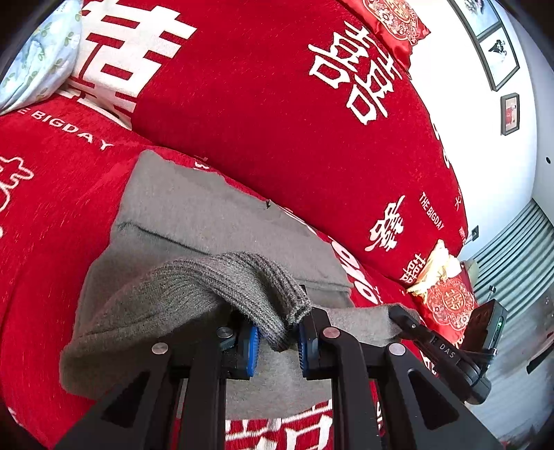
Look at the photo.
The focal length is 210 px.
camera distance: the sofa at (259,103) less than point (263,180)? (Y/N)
Y.

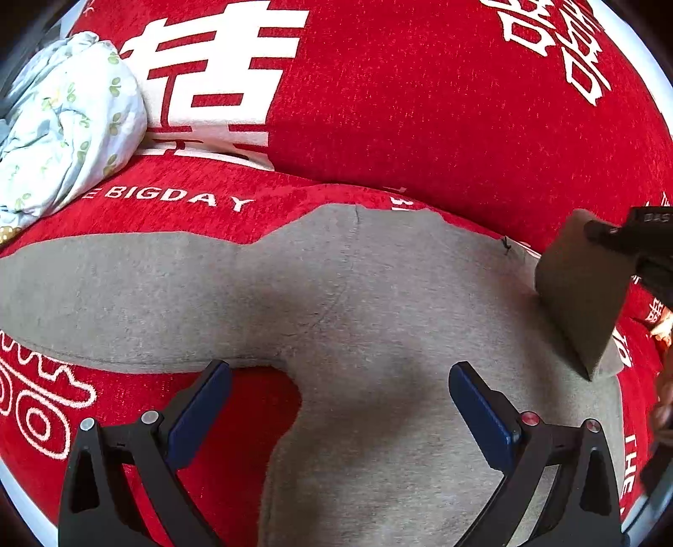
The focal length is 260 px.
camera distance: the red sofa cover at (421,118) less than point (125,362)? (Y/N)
N.

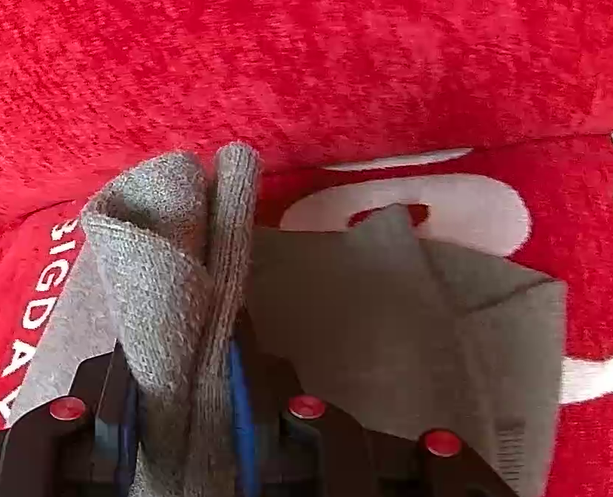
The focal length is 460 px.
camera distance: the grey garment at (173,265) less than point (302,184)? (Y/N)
Y.

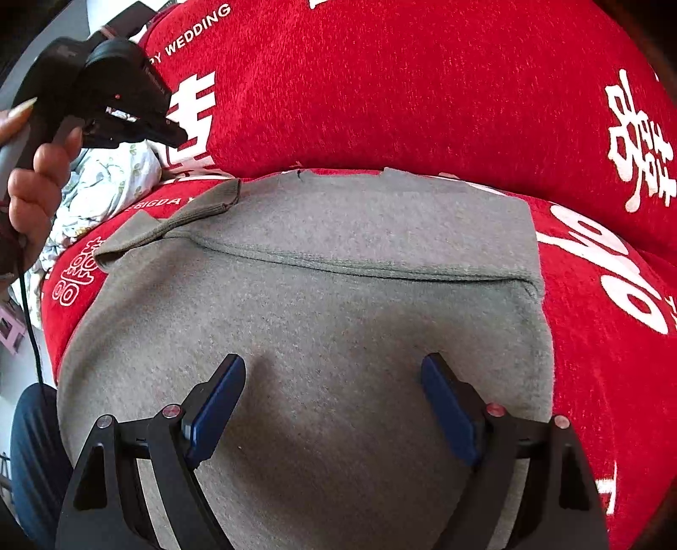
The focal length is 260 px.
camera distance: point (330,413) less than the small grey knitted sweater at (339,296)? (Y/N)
Y.

